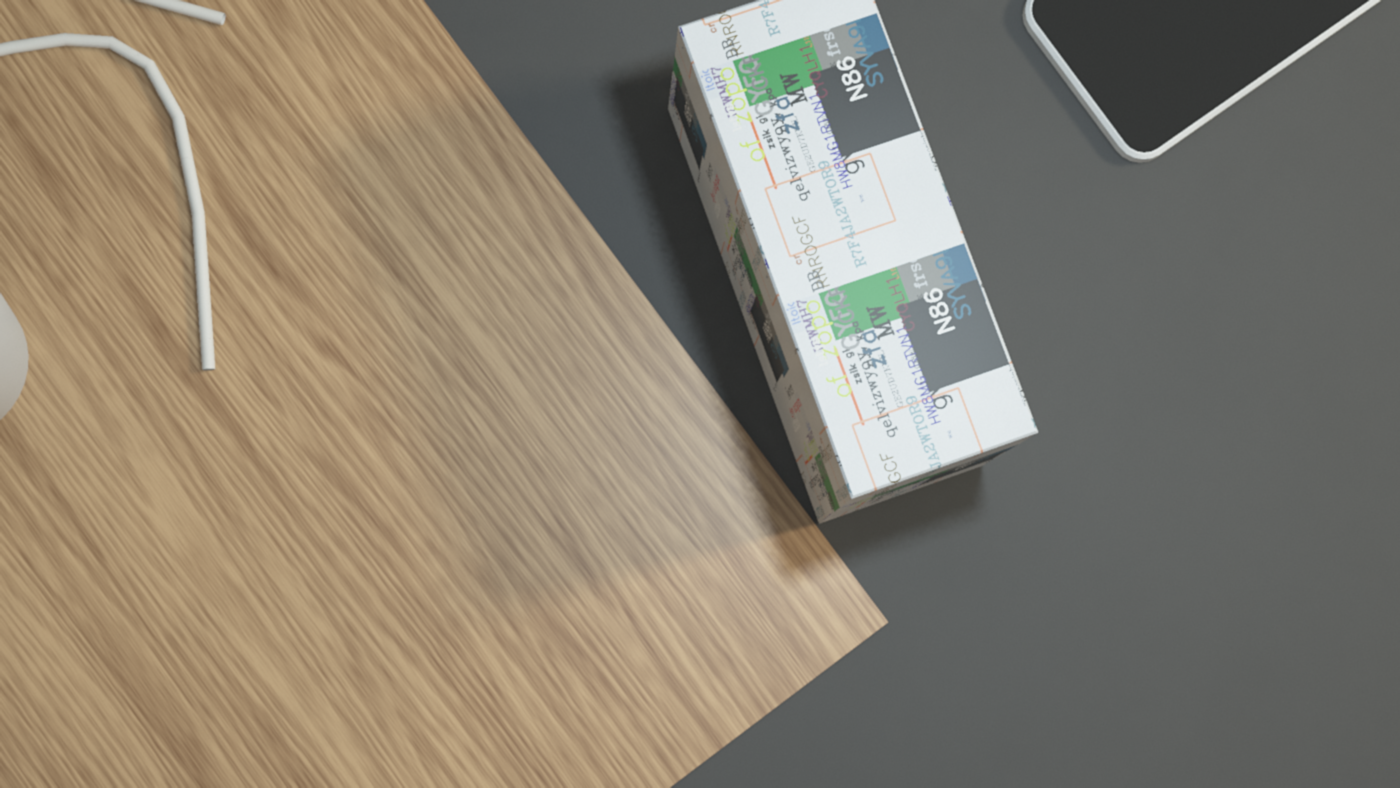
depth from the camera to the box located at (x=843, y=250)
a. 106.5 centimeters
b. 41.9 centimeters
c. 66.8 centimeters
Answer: c
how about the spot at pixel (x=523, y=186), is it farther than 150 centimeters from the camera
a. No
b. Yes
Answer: a
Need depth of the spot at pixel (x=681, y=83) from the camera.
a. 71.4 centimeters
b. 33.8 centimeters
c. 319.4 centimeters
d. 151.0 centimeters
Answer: a
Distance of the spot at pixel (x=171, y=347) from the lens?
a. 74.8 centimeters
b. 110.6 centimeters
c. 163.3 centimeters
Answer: a
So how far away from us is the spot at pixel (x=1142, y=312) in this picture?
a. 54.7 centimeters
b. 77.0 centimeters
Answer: b
